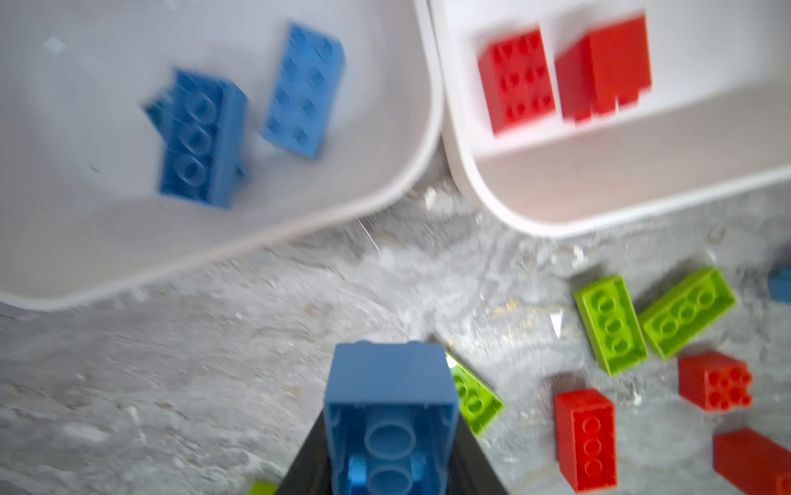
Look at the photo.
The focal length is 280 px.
Would a coin placed midway between the blue brick at (311, 62) and the red lego at (583, 408) be on the left of the red lego at (583, 408) in the photo?
A: no B: yes

B

If this photo were flipped top-to-bottom, would the small square red plastic brick at (715, 378) be to the right or left of the red lego at (583, 408)?
A: right B: left

A

Wiping the photo from its right edge toward its left edge, which gets reached sooner, the small square red plastic brick at (715, 378) or the blue brick at (311, 62)?
A: the blue brick B: the small square red plastic brick

B

